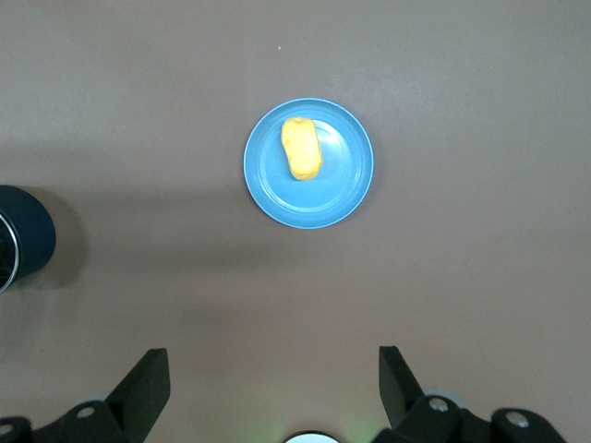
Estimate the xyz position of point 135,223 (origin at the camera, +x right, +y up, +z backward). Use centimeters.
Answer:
(-27.2, -0.1, -59.6)

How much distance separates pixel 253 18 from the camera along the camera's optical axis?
521mm

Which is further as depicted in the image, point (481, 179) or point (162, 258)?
point (162, 258)

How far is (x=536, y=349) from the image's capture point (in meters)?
0.62

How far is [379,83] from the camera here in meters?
0.54

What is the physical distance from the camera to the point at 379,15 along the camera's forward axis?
51.4cm

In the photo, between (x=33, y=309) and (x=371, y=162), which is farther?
(x=33, y=309)

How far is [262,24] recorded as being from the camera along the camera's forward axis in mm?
523

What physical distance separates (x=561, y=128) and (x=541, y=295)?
27.4 cm

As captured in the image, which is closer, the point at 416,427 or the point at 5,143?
the point at 416,427

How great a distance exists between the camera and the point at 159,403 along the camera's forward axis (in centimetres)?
13.8

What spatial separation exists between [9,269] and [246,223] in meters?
0.37

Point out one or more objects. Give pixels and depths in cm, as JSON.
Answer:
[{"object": "plate", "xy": [346, 189], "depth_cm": 56.4}, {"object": "potato", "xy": [302, 149], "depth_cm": 50.8}, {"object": "pot", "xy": [23, 242], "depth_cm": 52.8}]

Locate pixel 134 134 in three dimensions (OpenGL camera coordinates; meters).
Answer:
(-0.259, 0.141, -0.564)

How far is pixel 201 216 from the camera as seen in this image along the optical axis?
0.59 meters

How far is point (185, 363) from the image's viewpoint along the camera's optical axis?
0.65 meters

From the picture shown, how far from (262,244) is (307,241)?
75 millimetres

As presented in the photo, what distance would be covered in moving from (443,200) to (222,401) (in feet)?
1.75
